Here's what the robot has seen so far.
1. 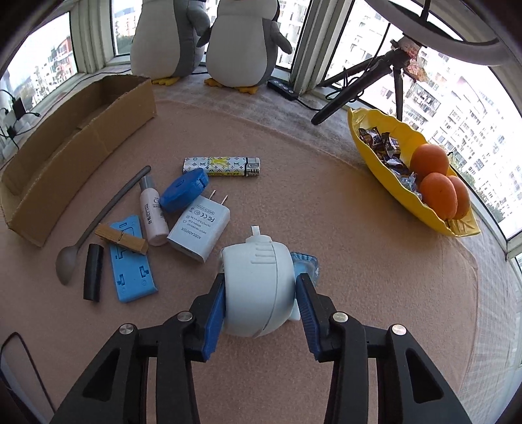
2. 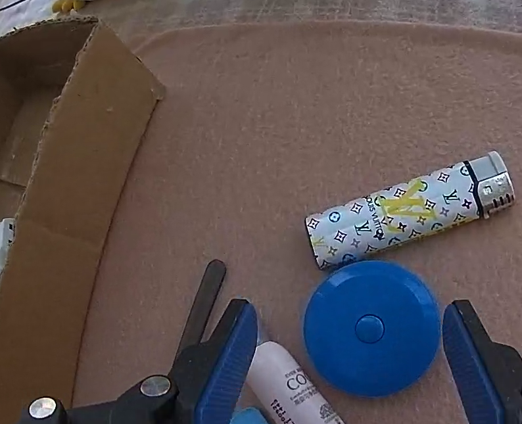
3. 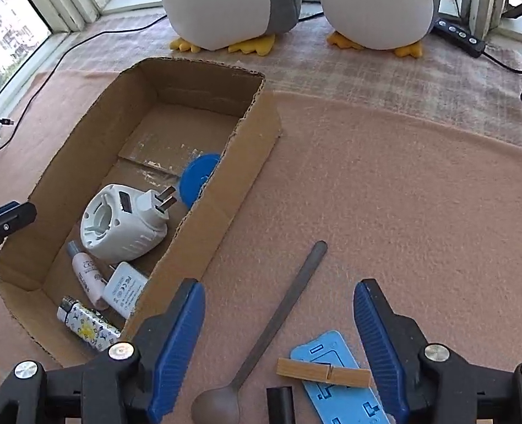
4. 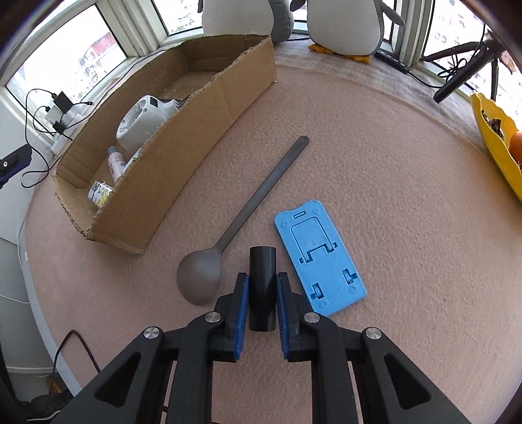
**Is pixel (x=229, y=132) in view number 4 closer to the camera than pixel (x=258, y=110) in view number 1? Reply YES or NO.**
YES

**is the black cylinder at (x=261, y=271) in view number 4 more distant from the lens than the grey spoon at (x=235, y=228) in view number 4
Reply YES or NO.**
NO

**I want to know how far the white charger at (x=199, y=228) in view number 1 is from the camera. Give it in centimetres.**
15.1

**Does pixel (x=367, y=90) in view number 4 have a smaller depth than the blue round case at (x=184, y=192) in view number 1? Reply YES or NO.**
NO

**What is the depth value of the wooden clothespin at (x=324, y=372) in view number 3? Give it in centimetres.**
18.5

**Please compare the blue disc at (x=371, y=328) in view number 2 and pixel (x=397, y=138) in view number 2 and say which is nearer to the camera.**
blue disc at (x=371, y=328) in view number 2

